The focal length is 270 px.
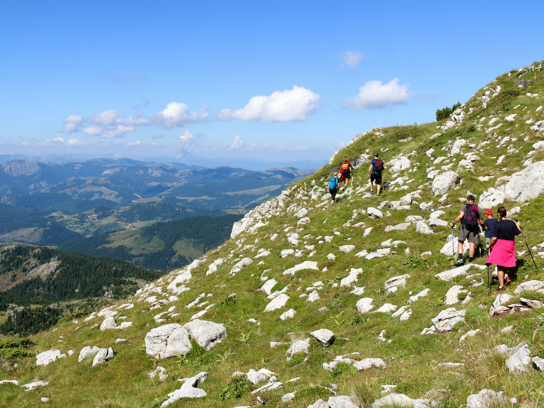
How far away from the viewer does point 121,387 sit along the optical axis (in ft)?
35.9

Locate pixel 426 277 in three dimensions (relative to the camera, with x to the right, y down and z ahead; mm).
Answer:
(6662, 3165, 11703)

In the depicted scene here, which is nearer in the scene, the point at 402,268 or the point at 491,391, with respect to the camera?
the point at 491,391

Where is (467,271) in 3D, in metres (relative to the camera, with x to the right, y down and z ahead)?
(7.94, 2.76, 11.09)

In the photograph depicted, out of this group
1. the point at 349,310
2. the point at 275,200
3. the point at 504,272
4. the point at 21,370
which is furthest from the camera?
the point at 275,200

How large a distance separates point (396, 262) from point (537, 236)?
5625 mm

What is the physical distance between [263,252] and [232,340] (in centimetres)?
1004

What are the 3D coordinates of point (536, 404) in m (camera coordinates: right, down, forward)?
(4.06, 3.09, 4.18)

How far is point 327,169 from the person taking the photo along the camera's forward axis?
39750 millimetres

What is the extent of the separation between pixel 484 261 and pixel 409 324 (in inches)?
194

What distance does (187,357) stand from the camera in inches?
479

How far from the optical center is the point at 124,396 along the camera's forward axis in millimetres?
10203

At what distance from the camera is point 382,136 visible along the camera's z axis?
41.9m

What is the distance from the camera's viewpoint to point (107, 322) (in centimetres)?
1831

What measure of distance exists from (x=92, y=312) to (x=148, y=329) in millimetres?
13610

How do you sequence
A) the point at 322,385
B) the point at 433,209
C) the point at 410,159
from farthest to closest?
the point at 410,159, the point at 433,209, the point at 322,385

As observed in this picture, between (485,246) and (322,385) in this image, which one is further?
(485,246)

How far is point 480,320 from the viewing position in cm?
777

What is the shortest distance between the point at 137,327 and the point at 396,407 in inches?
647

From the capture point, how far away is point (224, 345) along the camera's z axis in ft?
41.3

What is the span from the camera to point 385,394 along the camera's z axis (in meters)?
5.98

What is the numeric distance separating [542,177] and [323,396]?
56.6 ft

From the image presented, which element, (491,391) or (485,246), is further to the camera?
(485,246)
